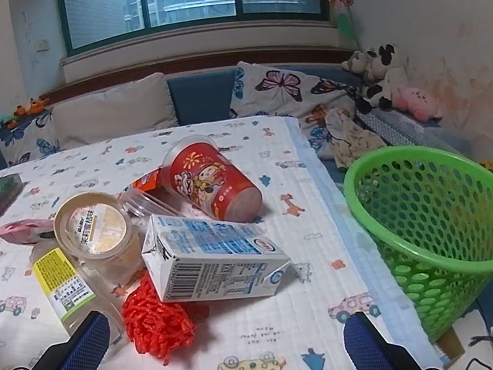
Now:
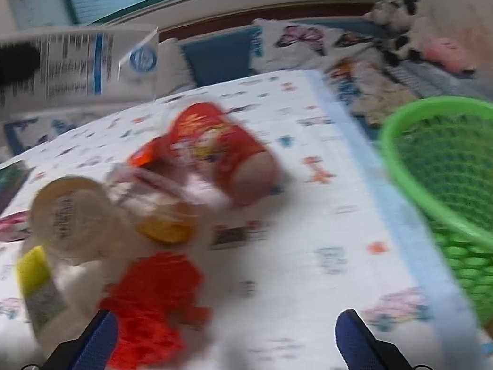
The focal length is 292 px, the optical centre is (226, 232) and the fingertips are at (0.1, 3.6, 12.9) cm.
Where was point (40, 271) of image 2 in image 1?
[63, 269]
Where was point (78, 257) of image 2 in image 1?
[98, 260]
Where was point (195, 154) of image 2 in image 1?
[194, 185]
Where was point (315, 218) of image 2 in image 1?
[288, 241]
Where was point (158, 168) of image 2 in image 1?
[158, 195]
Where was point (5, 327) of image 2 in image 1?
[9, 322]
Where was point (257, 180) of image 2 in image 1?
[244, 210]
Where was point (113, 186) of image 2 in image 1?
[123, 205]
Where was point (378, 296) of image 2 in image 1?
[339, 298]
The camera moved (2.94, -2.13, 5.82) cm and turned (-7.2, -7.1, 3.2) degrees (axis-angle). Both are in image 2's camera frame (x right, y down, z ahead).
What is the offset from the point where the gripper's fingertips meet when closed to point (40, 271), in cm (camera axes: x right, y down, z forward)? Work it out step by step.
Same point in image 1: (63, 269)
Lens distortion: too large to triangulate
Depth by eye ≈ 19.5 cm
Right of the camera ≈ -14.7 cm
Down from the camera ≈ 3.1 cm
Offset = (right, down, depth) - fingertips = (-14.7, 3.1, 19.5) - (0.1, 3.6, 12.9) = (-14.8, -0.5, 6.6) cm
Would the fingertips close on that exact spot? no
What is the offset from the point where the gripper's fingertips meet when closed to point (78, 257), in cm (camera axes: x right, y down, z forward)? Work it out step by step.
Same point in image 1: (98, 260)
Lens distortion: too large to triangulate
Depth by eye ≈ 20.3 cm
Right of the camera ≈ -11.4 cm
Down from the camera ≈ 1.9 cm
Offset = (right, down, depth) - fingertips = (-11.4, 1.9, 20.3) - (0.1, 3.6, 12.9) = (-11.5, -1.7, 7.4) cm
Would the fingertips close on that exact spot? no
